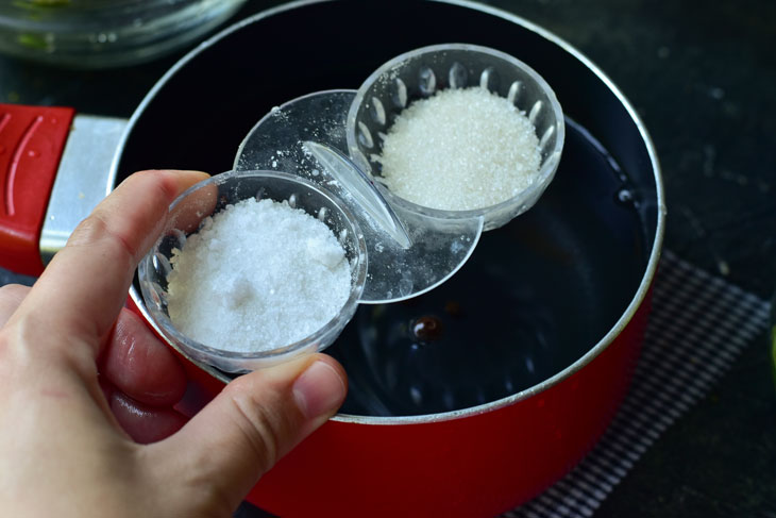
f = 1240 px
Quick check: width of the clear plastic container at column 211, row 205? Reply in plain English.
For the clear plastic container at column 211, row 205, the width is 5.5 cm.
What's the range from the camera to the clear plastic container at column 211, row 205? Reply in plain English.
The range from the camera to the clear plastic container at column 211, row 205 is 31.1 cm.
